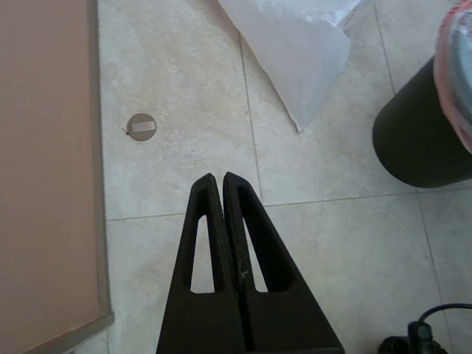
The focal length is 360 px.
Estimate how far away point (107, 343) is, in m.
0.61
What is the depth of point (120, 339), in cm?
61.6
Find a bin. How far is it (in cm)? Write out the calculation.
Pixel: (420, 147)
Edge pixels: (395, 95), (456, 182)
Size in pixels = √((456 - 395)² + (182 - 95)²) = 106 px
Real size ≈ 19.0 cm
Distance from the camera = focal length · real size / size in pixels = 360 · 19.0 / 106 = 64.5 cm
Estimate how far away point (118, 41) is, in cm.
75.1
